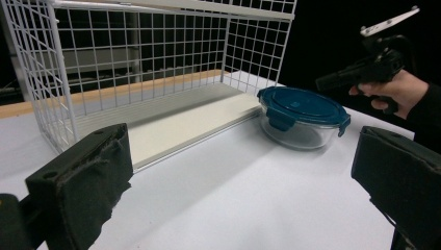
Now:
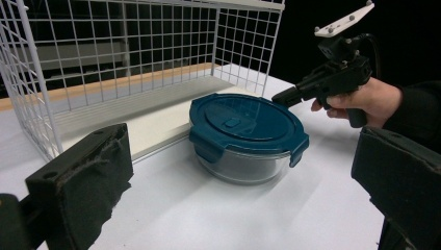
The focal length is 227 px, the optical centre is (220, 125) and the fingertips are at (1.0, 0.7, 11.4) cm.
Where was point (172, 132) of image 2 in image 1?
[184, 137]
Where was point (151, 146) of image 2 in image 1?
[164, 150]
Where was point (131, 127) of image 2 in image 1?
[144, 132]
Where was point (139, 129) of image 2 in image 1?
[152, 134]
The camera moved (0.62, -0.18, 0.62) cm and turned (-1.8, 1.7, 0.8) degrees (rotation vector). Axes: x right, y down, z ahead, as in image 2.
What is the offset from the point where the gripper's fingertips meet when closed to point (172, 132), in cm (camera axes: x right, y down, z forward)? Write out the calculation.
Match in image 1: (184, 137)
Lens distortion: small
Without the rotation = (184, 137) rotated by (1.8, -1.7, -0.8) degrees = (177, 130)
Disparity in x = 177 - 172 = 5 px, too small to triangulate
Depth by eye ≈ 33.7 cm
Right of the camera = (x - centre x) × depth / focal length = (172 - 220) × 33.7 / 227 = -7.1 cm
Down from the camera = (y - centre y) × depth / focal length = (132 - 125) × 33.7 / 227 = 1.0 cm
Offset = (right, down, depth) - fingertips = (-7.1, 1.0, 33.7) - (1.0, 0.7, 11.4) = (-8.1, 0.3, 22.3) cm
Between the fingers? no
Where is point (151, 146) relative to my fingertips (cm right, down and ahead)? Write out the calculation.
Match in image 1: (164, 150)
Lens distortion: small
Without the rotation = (164, 150) rotated by (1.8, -1.7, -0.8) degrees = (157, 144)
Disparity in x = 157 - 151 = 6 px, too small to triangulate
Depth by eye ≈ 30.3 cm
Right of the camera = (x - centre x) × depth / focal length = (151 - 220) × 30.3 / 227 = -9.2 cm
Down from the camera = (y - centre y) × depth / focal length = (146 - 125) × 30.3 / 227 = 2.8 cm
Offset = (right, down, depth) - fingertips = (-9.2, 2.8, 30.3) - (1.0, 0.7, 11.4) = (-10.2, 2.1, 18.9) cm
Between the fingers? no
